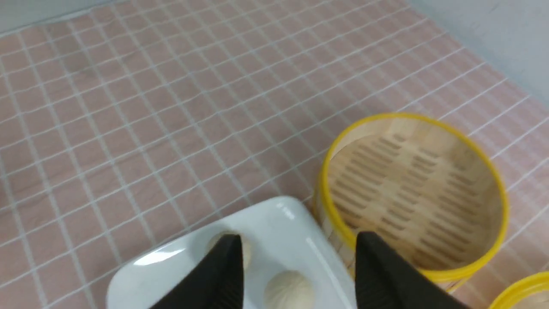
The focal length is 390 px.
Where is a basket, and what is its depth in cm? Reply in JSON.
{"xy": [411, 189], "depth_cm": 52.4}
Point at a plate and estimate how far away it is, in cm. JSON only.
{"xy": [265, 219], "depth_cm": 49.8}
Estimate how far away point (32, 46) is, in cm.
71.0
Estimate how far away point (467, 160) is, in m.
0.54
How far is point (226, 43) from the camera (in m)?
0.75
